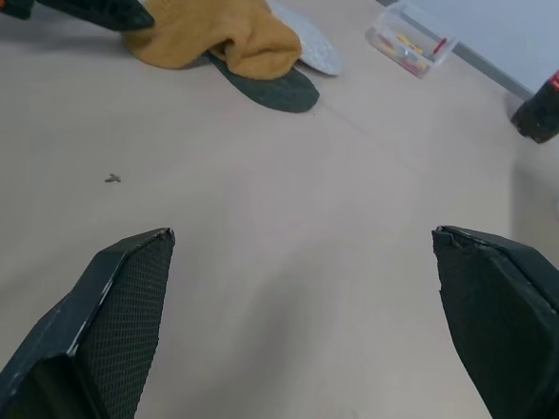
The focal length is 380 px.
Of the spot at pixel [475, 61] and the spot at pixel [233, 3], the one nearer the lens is the spot at pixel [233, 3].
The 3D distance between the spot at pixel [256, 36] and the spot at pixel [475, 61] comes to 21.7 inches.
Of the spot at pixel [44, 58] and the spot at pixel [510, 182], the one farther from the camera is the spot at pixel [510, 182].
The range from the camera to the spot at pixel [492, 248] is 3.0 inches.
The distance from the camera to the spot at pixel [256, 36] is 13.0 inches.
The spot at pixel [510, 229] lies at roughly 13.7 inches from the camera.
